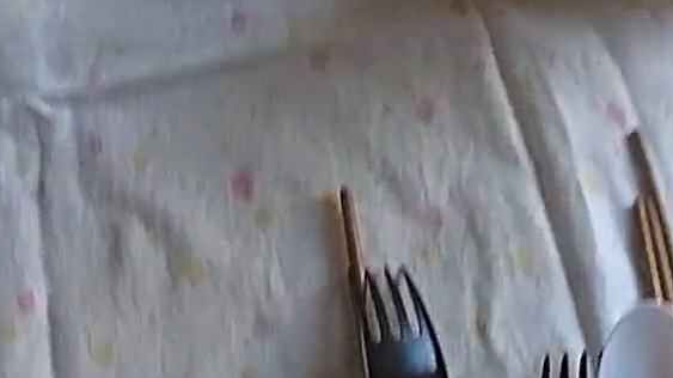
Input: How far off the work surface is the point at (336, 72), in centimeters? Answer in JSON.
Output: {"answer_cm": 0.0}
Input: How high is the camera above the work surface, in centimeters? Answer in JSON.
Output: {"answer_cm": 23.4}
